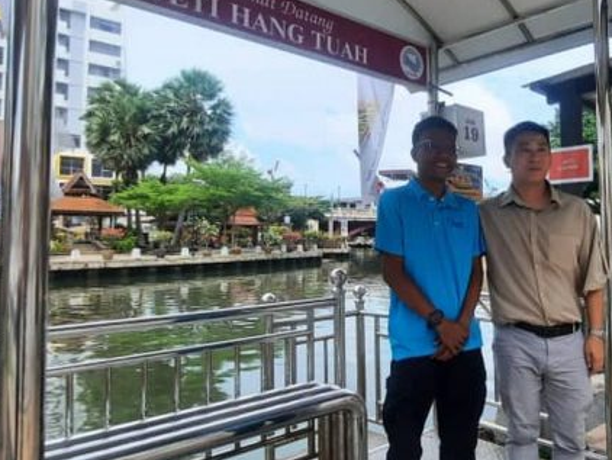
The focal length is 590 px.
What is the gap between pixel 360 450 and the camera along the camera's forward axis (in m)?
2.89

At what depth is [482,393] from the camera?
7.18 ft

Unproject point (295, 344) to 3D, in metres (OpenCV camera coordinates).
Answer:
(-0.03, 0.71, 3.82)

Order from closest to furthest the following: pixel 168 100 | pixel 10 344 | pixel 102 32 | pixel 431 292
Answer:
pixel 10 344 → pixel 431 292 → pixel 168 100 → pixel 102 32

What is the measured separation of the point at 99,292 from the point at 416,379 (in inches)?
958

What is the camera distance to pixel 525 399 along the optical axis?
7.15ft

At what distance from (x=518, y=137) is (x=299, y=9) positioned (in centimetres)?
168

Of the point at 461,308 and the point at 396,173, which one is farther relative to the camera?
the point at 396,173

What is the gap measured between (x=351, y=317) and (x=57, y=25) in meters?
3.40

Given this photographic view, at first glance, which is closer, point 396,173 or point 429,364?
point 429,364

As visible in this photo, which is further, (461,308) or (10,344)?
(461,308)

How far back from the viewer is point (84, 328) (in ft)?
10.5

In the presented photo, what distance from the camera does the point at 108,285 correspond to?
2735 centimetres

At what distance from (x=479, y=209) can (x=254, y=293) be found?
72.0ft

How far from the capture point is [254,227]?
143ft

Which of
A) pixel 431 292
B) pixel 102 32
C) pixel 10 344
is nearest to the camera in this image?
pixel 10 344

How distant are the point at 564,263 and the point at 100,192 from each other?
145ft

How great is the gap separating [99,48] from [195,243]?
32.7 meters

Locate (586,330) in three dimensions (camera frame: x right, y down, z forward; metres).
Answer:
(1.20, 0.43, 2.35)

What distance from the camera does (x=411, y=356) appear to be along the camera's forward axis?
2105mm

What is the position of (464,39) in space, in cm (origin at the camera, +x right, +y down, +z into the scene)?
(115, -137, 407)

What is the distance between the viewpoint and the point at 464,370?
7.07 ft

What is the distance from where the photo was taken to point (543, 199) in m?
2.28
